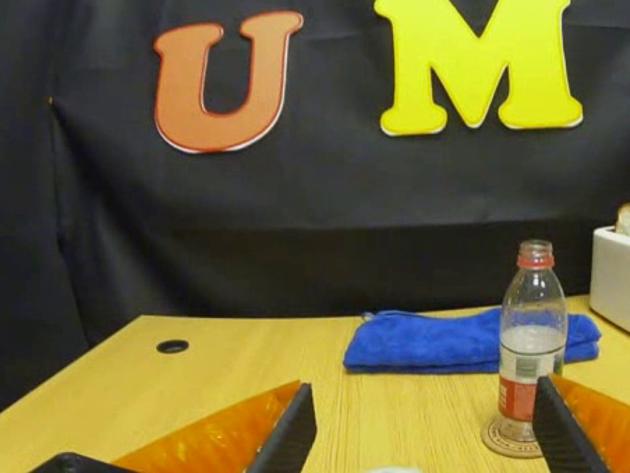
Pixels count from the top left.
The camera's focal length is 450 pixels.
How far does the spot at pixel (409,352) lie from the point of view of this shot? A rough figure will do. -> Roughly 54 centimeters.
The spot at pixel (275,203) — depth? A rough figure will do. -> Roughly 74 centimeters.
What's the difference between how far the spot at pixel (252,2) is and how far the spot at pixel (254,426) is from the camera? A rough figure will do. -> Roughly 61 centimeters.
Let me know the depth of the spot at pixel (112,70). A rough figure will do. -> Roughly 79 centimeters.
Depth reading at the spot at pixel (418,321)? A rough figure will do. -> Roughly 63 centimeters.
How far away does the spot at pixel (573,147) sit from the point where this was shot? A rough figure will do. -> Roughly 60 centimeters.
